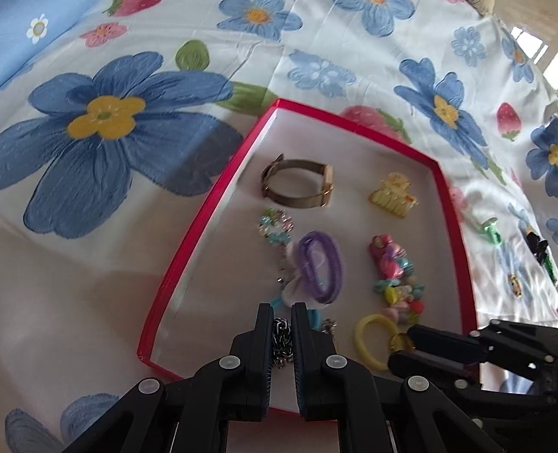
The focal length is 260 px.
From the camera's viewpoint, the farther of the spot at x=400, y=251 and the spot at x=420, y=352 is the spot at x=400, y=251.
The z-distance from the camera to the spot at x=251, y=375 is 72 millimeters.
The segment joining the spot at x=104, y=333 and the spot at x=400, y=251 has a length of 209 millimeters.
Relative to the camera, the spot at x=221, y=323 sits at a depth of 143 millimeters.
The spot at x=265, y=155 appears at a camera distance of 243 millimeters.
In this photo, of the spot at x=486, y=140 and the spot at x=104, y=333, the one closer to the camera is the spot at x=104, y=333.
In the real scene, the spot at x=221, y=323 and the spot at x=420, y=352 are separated by 134 millimeters, point to point.
